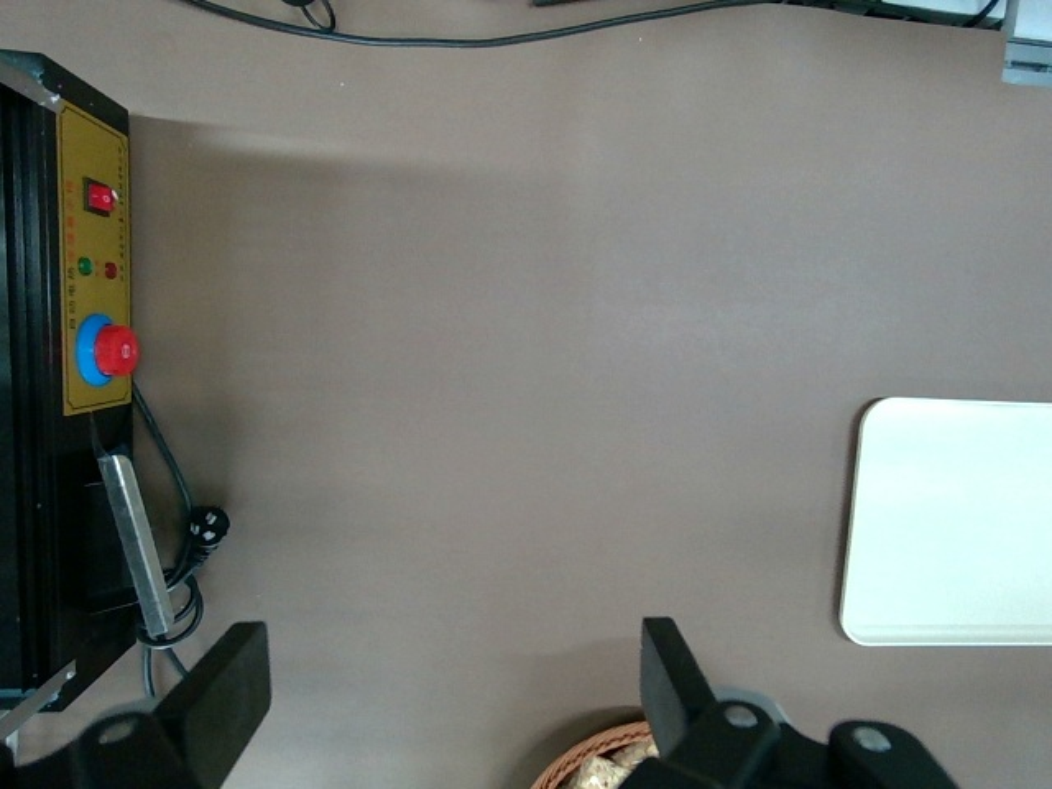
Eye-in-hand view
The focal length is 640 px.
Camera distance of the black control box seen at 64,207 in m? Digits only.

0.439

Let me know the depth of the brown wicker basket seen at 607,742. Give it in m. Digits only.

0.604

